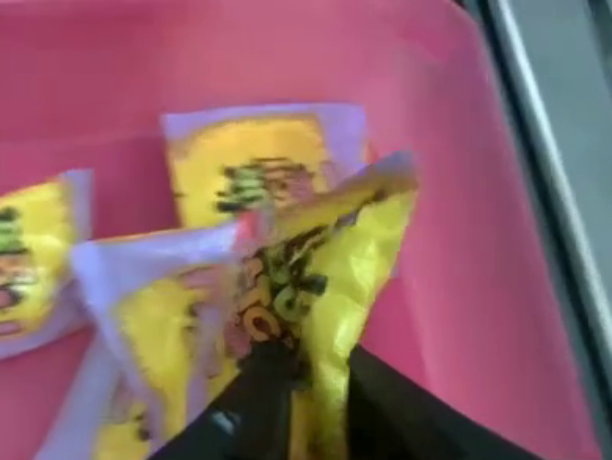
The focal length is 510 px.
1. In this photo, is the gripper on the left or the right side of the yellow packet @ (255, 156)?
right
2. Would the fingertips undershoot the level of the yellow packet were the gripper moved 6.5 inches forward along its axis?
no
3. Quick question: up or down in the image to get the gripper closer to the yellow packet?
up
